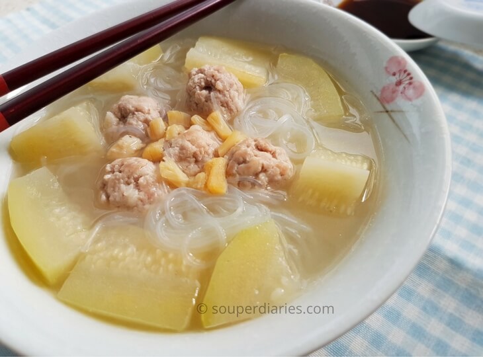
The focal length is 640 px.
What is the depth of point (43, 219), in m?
0.25
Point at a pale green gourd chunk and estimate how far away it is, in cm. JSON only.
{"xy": [132, 281], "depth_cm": 23.7}
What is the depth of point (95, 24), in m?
0.31
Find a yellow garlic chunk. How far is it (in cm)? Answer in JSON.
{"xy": [173, 173], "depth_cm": 26.6}
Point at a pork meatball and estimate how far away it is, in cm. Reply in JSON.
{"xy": [258, 164], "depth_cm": 26.3}
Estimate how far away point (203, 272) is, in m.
0.25
